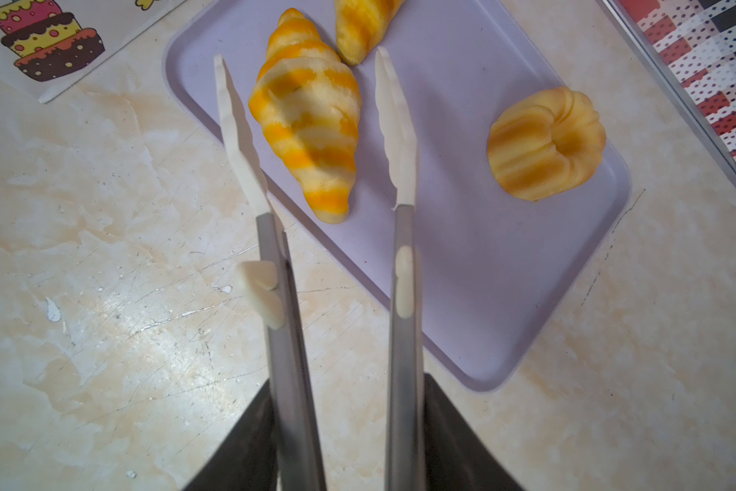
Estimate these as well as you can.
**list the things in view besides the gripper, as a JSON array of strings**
["tray", "striped croissant-shaped item", "partly visible bread-like item", "round ridged bread-like item", "printed cake picture", "checked and dotted patterned item with a metallic edge", "marbled surface"]

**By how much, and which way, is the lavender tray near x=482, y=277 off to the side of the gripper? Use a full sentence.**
The left/right displacement of the lavender tray near x=482, y=277 relative to the tool tip is 12.7 cm to the right.

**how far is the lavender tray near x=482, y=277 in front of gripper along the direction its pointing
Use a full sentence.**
For the fingertips to be even with the lavender tray near x=482, y=277, the arm must advance 15.8 cm.

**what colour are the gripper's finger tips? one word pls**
White

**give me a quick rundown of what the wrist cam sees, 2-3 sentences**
The gripper's two jaws reach in from the bottom over a tray on a marbled, scratched surface. The tray holds bread-like items: two at the top left, one of them cut off by the frame, and a rounder one on the right. A printed cake picture is in the top left corner and a red, white and black patterned item is in the top right.

